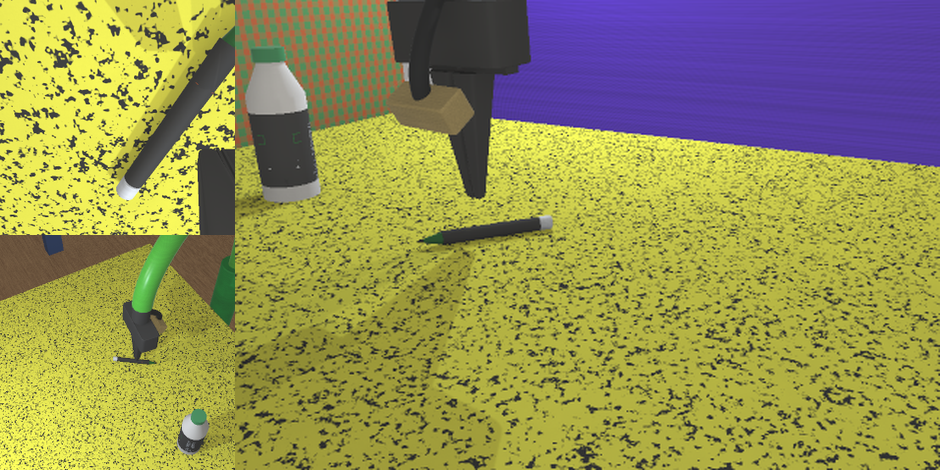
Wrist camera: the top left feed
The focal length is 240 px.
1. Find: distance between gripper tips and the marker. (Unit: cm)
2.7 centimetres.
